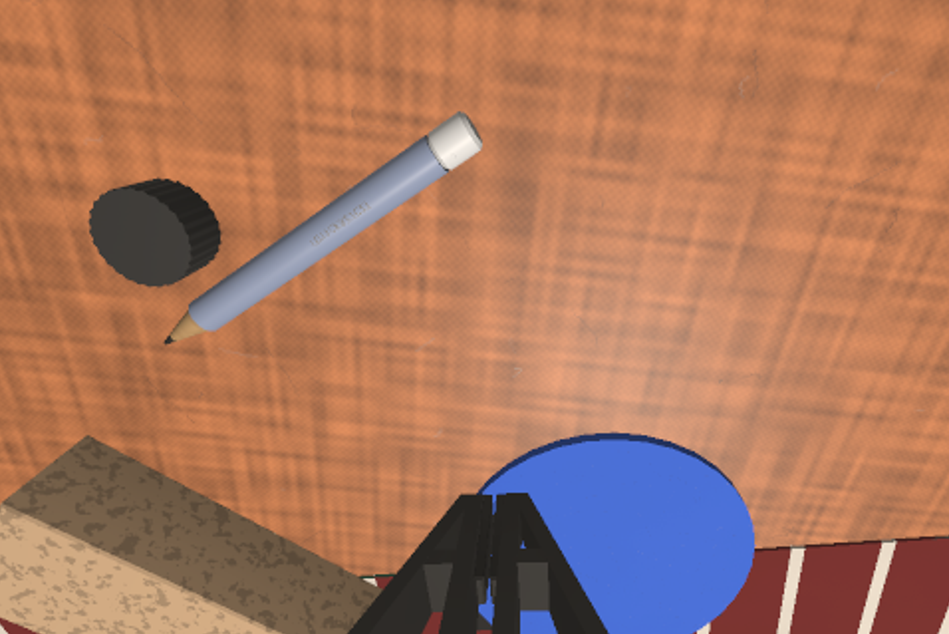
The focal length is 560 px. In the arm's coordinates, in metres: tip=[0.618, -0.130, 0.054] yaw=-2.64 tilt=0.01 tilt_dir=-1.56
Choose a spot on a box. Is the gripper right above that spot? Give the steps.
Box: pixel (163, 583)
Going straight down, the gripper lands at: (506, 371)
Error right in the image: about -0.099 m
Error up in the image: about -0.047 m
Image right, in the arm's axes = (cos(yaw), sin(yaw)) = (cos(-2.64), sin(-2.64)) = (-0.877, -0.481)
Image up, in the arm's axes = (-sin(yaw), cos(yaw)) = (0.481, -0.877)
Move = error right * image right + error up * image up = -0.099 * (-0.877, -0.481) + (-0.047) * (0.481, -0.877) = (0.064, 0.089) m
Target = tip + move = (0.618, -0.130) + (0.064, 0.089) = (0.682, -0.041) m
Distance to move = sqrt(0.064^2 + 0.089^2) = 0.110 m
Lined up (within 0.02 m)? 0.110 >= 0.02, so no
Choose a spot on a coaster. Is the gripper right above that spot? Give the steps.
Coaster: pixel (634, 535)
Going straight down, the gripper lands at: (506, 371)
Error right in the image: about 0.040 m
Error up in the image: about -0.061 m
Image right, in the arm's axes = (cos(yaw), sin(yaw)) = (cos(-2.64), sin(-2.64)) = (-0.877, -0.481)
Image up, in the arm's axes = (-sin(yaw), cos(yaw)) = (0.481, -0.877)
Move = error right * image right + error up * image up = 0.040 * (-0.877, -0.481) + (-0.061) * (0.481, -0.877) = (-0.064, 0.034) m
Target = tip + move = (0.618, -0.130) + (-0.064, 0.034) = (0.554, -0.096) m
Distance to move = sqrt((-0.064)^2 + 0.034^2) = 0.072 m
Lined up (within 0.02 m)? 0.072 >= 0.02, so no
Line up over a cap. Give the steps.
Cap: pixel (153, 231)
Going straight down, the gripper lands at: (506, 371)
Error right in the image: about -0.080 m
Error up in the image: about 0.046 m
Image right, in the arm's axes = (cos(yaw), sin(yaw)) = (cos(-2.64), sin(-2.64)) = (-0.877, -0.481)
Image up, in the arm's axes = (-sin(yaw), cos(yaw)) = (0.481, -0.877)
Move = error right * image right + error up * image up = -0.080 * (-0.877, -0.481) + 0.046 * (0.481, -0.877) = (0.092, -0.002) m
Target = tip + move = (0.618, -0.130) + (0.092, -0.002) = (0.710, -0.132) m
Distance to move = sqrt(0.092^2 + (-0.002)^2) = 0.092 m
Lined up already (within 0.02 m)? 0.092 >= 0.02, so no
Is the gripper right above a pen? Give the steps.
Pen: pixel (332, 225)
Going straight down, the gripper lands at: (506, 371)
Error right in the image: about -0.039 m
Error up in the image: about 0.045 m
Image right, in the arm's axes = (cos(yaw), sin(yaw)) = (cos(-2.64), sin(-2.64)) = (-0.877, -0.481)
Image up, in the arm's axes = (-sin(yaw), cos(yaw)) = (0.481, -0.877)
Move = error right * image right + error up * image up = -0.039 * (-0.877, -0.481) + 0.045 * (0.481, -0.877) = (0.056, -0.021) m
Target = tip + move = (0.618, -0.130) + (0.056, -0.021) = (0.674, -0.151) m
Distance to move = sqrt(0.056^2 + (-0.021)^2) = 0.060 m
Lined up (within 0.02 m)? 0.060 >= 0.02, so no
